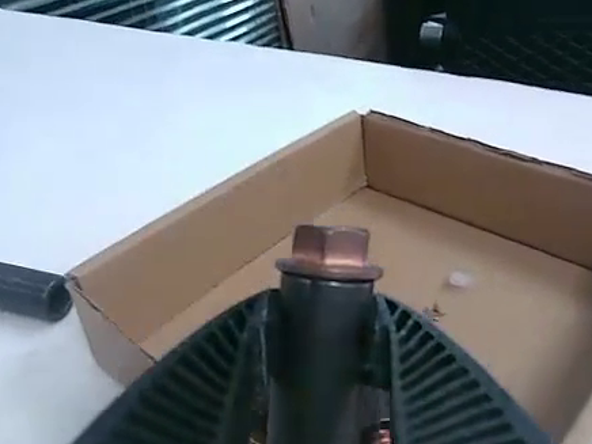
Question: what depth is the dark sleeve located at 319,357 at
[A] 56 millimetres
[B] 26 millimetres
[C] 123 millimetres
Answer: C

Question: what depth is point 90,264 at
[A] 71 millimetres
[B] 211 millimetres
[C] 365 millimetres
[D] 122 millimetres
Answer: B

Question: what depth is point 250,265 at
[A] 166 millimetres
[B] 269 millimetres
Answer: B

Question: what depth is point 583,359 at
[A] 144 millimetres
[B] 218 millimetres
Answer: B

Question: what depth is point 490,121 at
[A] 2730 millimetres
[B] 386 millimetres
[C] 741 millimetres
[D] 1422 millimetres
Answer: B

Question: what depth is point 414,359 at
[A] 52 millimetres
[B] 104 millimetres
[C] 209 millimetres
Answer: B

